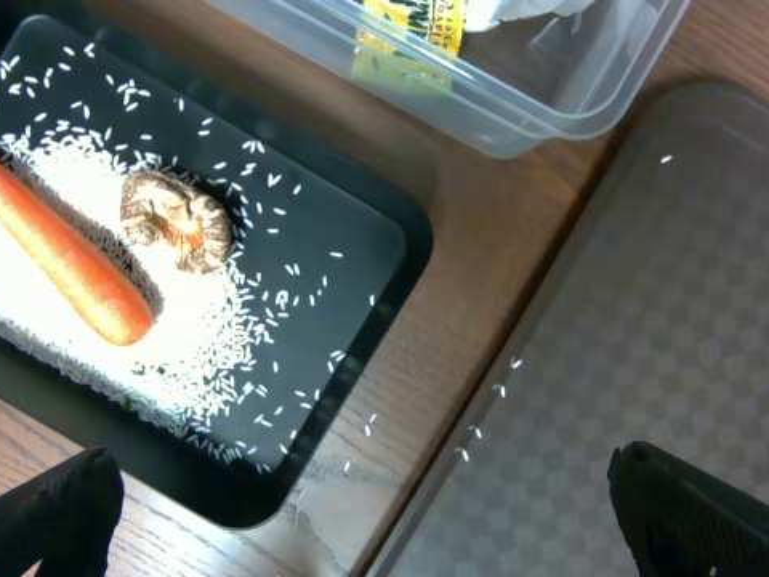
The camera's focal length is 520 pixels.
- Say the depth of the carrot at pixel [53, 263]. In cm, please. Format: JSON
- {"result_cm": 26.2}
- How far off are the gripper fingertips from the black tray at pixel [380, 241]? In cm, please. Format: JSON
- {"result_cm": 20.3}
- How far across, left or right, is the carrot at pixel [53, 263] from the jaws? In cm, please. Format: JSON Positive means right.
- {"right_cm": -15.8}
